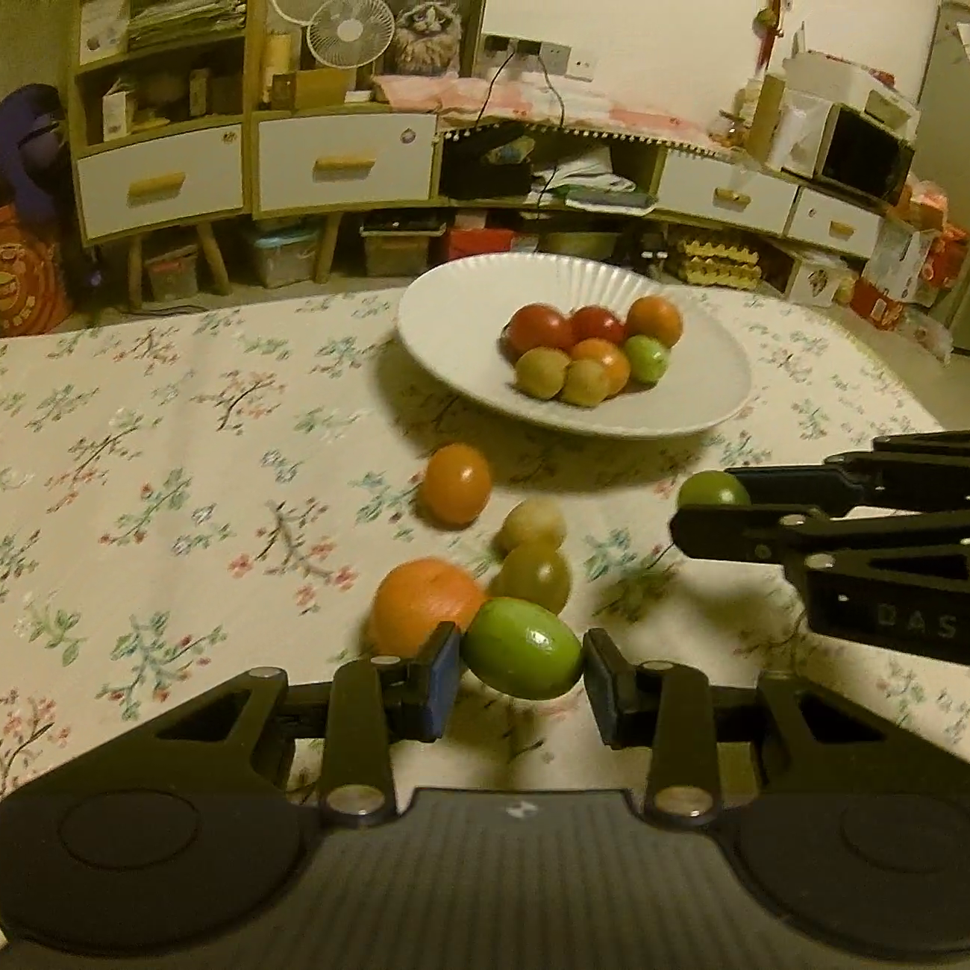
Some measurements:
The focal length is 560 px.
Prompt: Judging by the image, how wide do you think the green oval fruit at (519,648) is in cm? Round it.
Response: 3 centimetres wide.

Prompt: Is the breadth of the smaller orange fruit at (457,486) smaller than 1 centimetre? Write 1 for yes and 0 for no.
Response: 0

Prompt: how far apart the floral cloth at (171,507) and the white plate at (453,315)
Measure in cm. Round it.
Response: ~19 centimetres

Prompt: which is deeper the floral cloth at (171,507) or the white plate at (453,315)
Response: The white plate is more distant.

